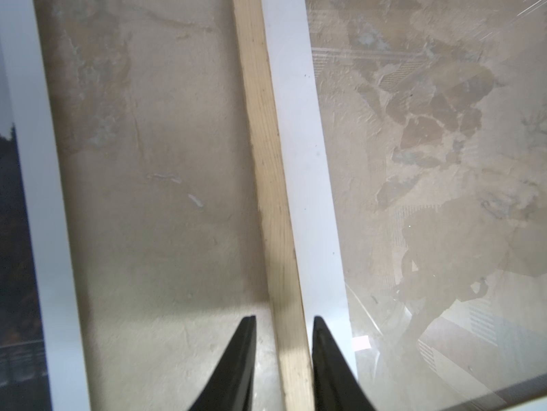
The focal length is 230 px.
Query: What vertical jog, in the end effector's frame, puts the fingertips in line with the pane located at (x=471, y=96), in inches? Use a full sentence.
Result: In the gripper's frame, the vertical correction needed to align with the pane located at (x=471, y=96) is 3.0 inches up.
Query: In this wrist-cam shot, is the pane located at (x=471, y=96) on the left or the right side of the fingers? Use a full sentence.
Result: Relative to my fingers, the pane located at (x=471, y=96) is on my right.
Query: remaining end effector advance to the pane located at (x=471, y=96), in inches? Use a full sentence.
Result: Along where the gripper points, the separation between its tips and the pane located at (x=471, y=96) is 4.0 inches.
